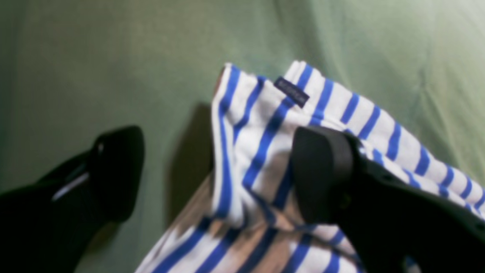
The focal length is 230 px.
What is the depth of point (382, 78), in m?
0.182
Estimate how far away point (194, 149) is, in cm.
13.9
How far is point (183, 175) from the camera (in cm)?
13.3
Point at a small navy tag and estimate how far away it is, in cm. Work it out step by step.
Location: (288, 88)
Edge pixels: (277, 79), (305, 102)
Size in pixels = sqrt((305 - 277)**2 + (102 - 79)**2) = 36 px
True size ~ 1.9 cm
Distance = focal length * true size / size in pixels = 230 * 1.9 / 36 = 12.1 cm
